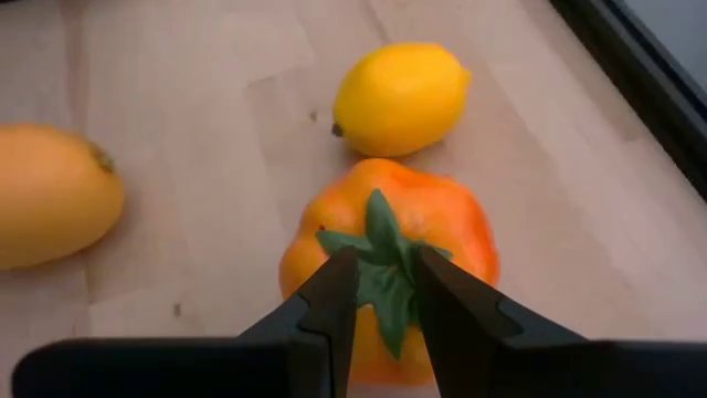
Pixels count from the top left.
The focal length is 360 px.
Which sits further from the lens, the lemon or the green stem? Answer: the lemon
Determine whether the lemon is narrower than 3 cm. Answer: no
